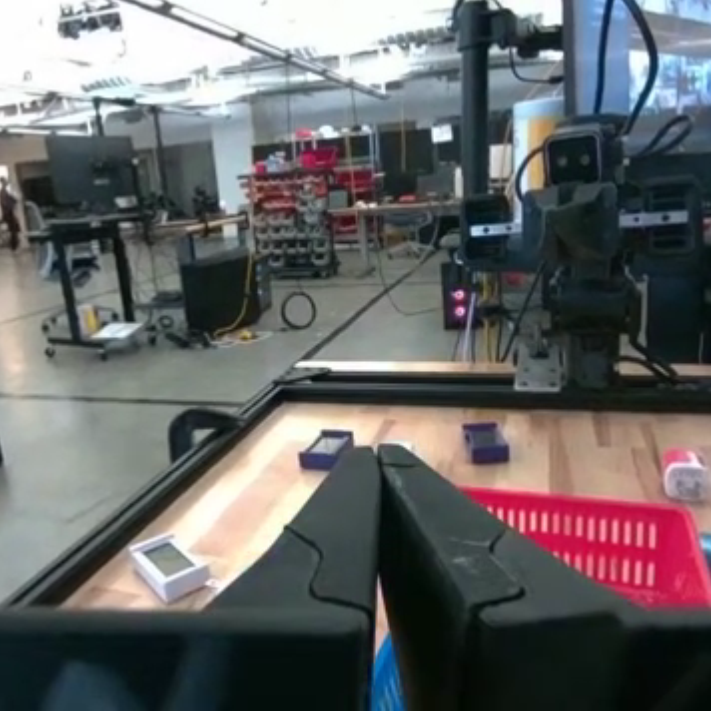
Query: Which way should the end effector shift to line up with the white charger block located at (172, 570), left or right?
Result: left
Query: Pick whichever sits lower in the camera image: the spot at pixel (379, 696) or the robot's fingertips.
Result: the spot at pixel (379, 696)
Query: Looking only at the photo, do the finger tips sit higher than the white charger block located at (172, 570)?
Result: yes
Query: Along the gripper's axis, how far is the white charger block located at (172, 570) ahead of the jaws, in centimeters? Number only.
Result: 27.5
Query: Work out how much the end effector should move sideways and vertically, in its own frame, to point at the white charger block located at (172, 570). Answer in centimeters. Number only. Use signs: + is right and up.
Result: -11.2, -23.7
